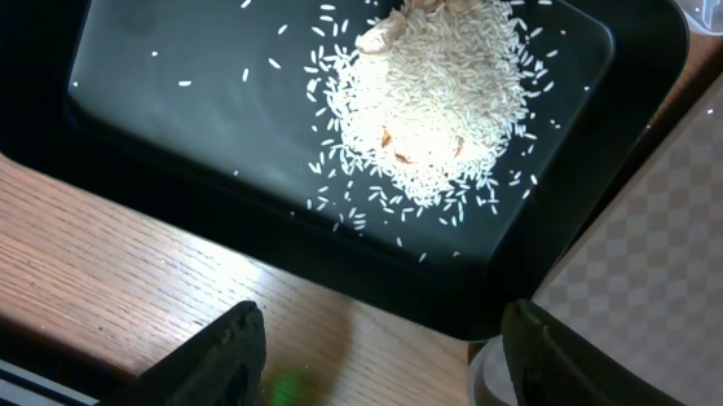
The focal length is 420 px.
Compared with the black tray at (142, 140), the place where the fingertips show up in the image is lower.
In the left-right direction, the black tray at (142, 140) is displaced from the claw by 12.6 centimeters left.
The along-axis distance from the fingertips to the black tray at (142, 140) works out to 13.6 centimeters.
